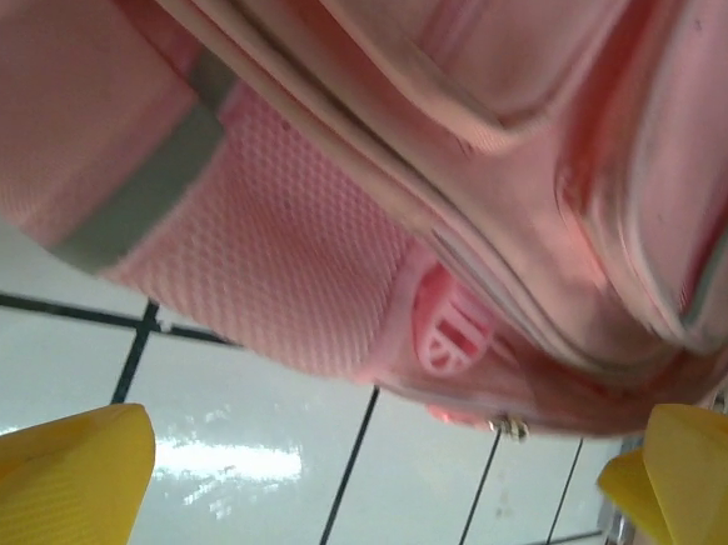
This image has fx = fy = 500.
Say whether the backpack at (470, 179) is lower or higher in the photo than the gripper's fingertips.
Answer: In the photo, the backpack at (470, 179) appears higher than the gripper's fingertips.
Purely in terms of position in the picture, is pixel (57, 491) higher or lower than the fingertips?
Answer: In the picture, pixel (57, 491) appears lower than the fingertips.
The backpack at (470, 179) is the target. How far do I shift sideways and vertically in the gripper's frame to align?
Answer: It's 2.0 cm right and 3.0 cm up in the gripper's frame.
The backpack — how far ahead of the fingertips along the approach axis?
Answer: About 5.9 cm, forward only.
